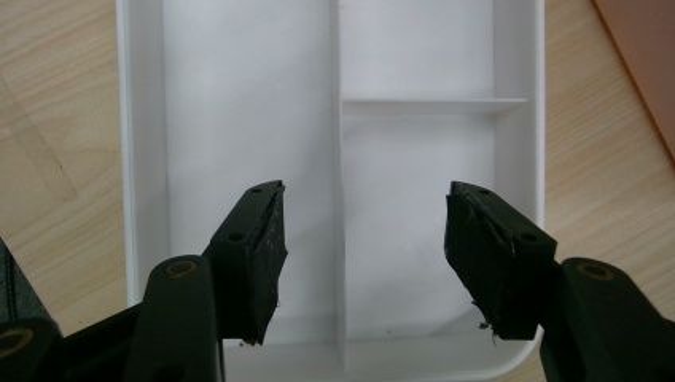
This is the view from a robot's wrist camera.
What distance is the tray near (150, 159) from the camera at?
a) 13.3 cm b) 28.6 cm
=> a) 13.3 cm
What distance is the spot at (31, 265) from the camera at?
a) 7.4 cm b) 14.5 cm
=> b) 14.5 cm
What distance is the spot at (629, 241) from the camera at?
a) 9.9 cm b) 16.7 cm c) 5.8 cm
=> b) 16.7 cm
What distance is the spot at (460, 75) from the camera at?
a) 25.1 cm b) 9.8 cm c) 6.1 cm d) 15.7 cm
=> d) 15.7 cm
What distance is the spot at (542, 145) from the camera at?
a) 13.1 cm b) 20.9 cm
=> a) 13.1 cm
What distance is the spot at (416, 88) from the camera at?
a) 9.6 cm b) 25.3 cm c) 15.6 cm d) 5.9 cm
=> c) 15.6 cm
